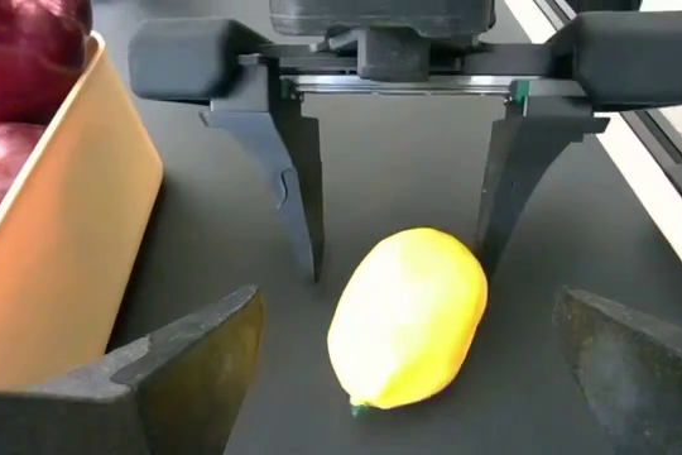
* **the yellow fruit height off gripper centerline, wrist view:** 1 centimeter down
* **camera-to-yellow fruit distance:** 12 centimeters
